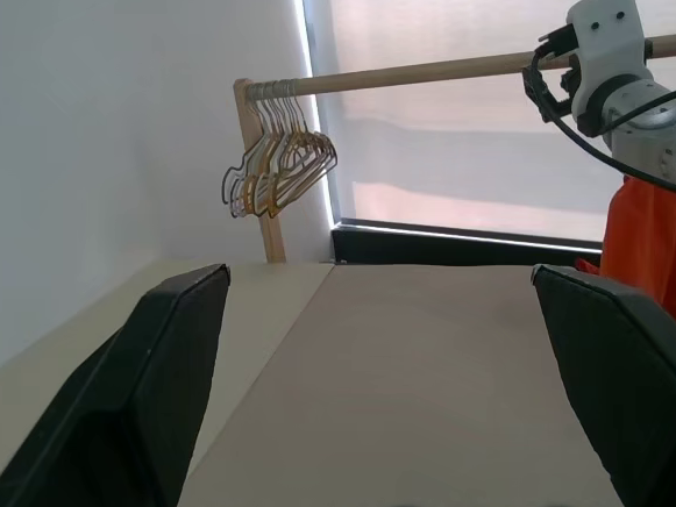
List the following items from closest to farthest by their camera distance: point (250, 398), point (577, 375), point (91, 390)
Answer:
point (91, 390)
point (577, 375)
point (250, 398)

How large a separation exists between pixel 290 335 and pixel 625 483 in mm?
580

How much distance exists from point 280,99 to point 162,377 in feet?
2.56

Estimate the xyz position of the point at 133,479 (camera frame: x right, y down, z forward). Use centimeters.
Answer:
(-3.0, 3.3, 6.6)

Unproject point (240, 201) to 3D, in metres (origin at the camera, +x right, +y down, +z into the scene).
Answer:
(-0.158, -0.084, 0.738)

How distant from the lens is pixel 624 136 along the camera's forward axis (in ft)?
1.15

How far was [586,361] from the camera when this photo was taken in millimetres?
84

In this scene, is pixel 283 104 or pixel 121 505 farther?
pixel 283 104

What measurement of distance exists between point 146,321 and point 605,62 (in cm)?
39.6

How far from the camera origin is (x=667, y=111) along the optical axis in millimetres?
329

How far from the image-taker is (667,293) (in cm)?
54.0

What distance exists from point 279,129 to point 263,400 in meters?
0.48

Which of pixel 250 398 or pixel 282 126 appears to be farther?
pixel 282 126

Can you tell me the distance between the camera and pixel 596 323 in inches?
3.18

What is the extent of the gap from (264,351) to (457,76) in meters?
0.48

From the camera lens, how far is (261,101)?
0.80 meters

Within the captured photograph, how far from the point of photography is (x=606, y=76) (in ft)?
1.16

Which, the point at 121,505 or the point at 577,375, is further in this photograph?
the point at 577,375

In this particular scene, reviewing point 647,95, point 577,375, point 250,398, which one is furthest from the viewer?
point 250,398

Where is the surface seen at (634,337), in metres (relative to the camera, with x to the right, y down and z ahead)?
(0.046, 0.013, 0.071)

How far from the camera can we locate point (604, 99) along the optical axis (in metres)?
0.36

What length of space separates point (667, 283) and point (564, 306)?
552mm

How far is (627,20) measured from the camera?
0.33 m
